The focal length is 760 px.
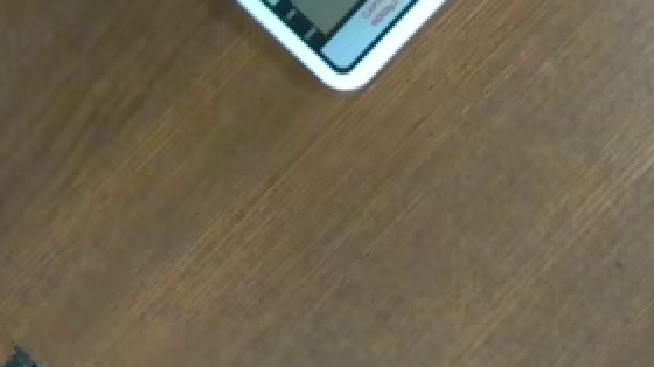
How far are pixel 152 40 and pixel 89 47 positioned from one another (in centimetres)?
2.7

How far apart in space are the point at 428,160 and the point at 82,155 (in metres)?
0.143

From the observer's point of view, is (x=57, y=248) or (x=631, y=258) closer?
(x=631, y=258)

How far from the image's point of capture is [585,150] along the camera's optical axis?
29.8cm

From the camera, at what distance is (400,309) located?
30.7 cm

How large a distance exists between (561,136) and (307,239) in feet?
0.366

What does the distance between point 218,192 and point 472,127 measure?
0.107m

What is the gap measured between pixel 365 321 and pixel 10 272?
147mm

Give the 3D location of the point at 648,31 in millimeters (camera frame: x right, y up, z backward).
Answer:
(131, 62, -296)

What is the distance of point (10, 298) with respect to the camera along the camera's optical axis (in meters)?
0.328

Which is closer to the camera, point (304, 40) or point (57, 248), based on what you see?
point (304, 40)

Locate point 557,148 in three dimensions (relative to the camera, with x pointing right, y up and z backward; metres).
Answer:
(0.094, 0.014, -0.300)

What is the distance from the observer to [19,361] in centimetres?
32.7

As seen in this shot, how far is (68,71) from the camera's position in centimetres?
32.7

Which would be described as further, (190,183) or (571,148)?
(190,183)

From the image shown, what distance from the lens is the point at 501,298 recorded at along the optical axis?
30.2cm

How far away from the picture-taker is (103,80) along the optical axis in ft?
1.067

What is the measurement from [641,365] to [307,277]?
5.45 inches

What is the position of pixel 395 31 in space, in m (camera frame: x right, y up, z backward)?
(0.028, 0.060, -0.294)

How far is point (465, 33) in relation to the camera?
0.306 meters

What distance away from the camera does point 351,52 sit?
0.296 meters
